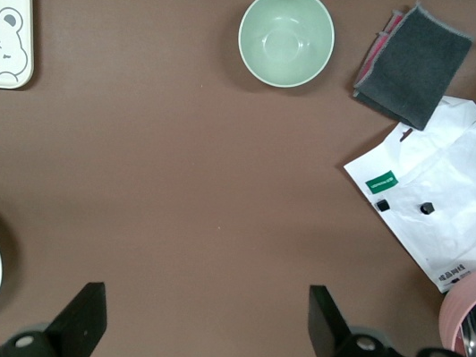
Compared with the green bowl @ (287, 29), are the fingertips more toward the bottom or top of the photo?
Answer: Bottom
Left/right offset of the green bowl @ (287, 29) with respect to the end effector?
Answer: 3.5 inches right
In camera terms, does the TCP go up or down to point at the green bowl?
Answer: Up
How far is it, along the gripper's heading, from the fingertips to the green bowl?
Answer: Approximately 13.2 inches
